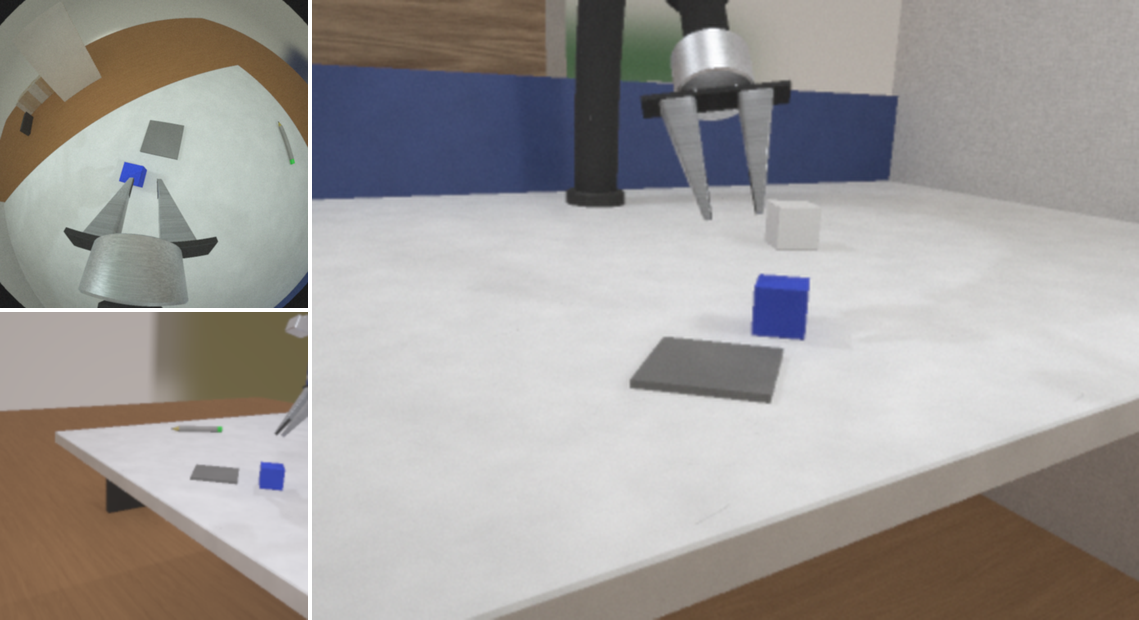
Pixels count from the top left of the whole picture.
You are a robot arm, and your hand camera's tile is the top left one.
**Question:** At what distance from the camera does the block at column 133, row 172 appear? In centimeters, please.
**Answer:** 23.1 centimeters.

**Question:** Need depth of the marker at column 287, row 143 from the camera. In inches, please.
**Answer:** 8.7 inches.

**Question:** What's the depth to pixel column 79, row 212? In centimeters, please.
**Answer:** 25.5 centimeters.

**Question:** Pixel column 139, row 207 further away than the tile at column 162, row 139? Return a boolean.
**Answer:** False

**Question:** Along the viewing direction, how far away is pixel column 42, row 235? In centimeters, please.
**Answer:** 23.6 centimeters.

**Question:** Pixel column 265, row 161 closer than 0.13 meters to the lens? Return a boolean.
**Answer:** False

